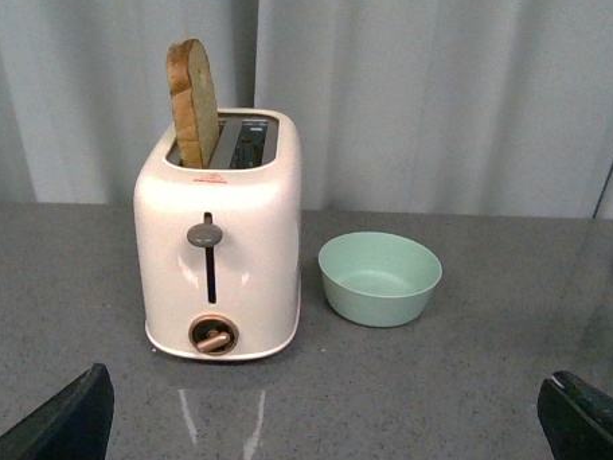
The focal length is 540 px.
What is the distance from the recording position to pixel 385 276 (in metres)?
0.58

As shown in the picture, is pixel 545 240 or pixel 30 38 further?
pixel 545 240

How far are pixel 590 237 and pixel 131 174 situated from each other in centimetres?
60.9

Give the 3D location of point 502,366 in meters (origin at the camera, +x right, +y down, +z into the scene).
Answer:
(0.171, 0.120, 0.471)

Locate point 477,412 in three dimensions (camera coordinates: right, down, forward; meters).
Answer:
(0.135, 0.143, 0.419)

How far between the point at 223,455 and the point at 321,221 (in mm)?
404

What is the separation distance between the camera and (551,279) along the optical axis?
0.61 m

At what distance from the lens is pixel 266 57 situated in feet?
2.03

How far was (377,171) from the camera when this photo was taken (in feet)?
2.37

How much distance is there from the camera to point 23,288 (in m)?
0.54

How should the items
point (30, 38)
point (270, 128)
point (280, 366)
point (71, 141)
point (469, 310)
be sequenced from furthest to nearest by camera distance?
point (71, 141), point (30, 38), point (469, 310), point (270, 128), point (280, 366)

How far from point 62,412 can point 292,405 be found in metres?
0.35

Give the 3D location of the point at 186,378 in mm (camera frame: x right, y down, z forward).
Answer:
(-100, 123, 431)

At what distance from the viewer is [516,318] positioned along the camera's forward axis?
53.9 centimetres

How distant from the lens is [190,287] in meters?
0.40

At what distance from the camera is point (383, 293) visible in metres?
0.56

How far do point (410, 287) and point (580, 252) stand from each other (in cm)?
25.7

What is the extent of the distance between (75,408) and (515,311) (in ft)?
1.75

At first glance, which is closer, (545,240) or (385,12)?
(385,12)

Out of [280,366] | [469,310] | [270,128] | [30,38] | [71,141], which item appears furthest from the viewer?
[71,141]

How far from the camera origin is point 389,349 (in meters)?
0.48

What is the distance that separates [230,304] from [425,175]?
40.5 cm
